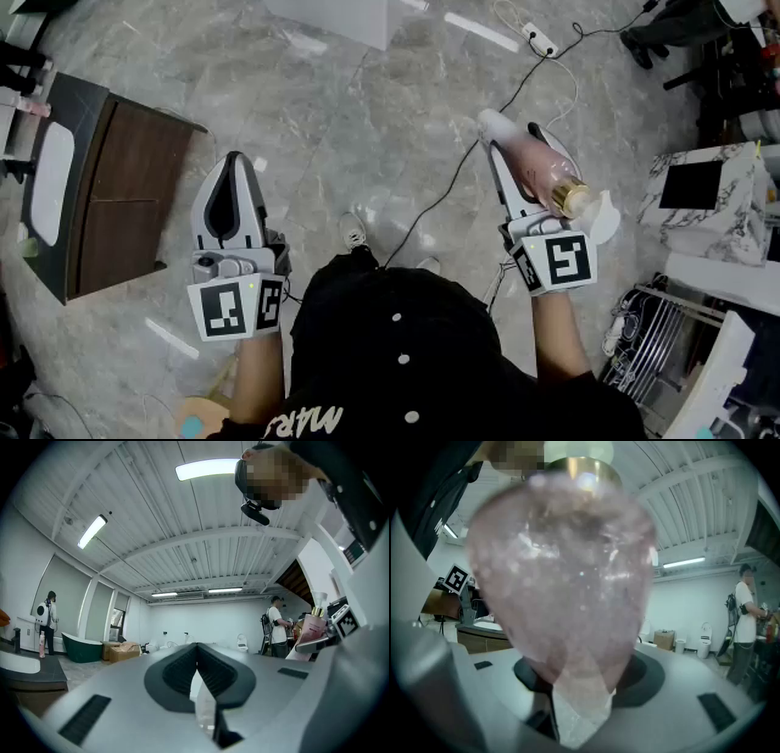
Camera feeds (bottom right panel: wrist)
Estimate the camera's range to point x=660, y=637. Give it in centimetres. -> Around 225.4 centimetres
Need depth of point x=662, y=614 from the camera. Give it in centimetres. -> Around 297.5 centimetres
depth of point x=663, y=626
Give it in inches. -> Around 110.0 inches
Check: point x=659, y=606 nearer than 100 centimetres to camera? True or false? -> False
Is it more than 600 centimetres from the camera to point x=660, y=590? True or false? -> False
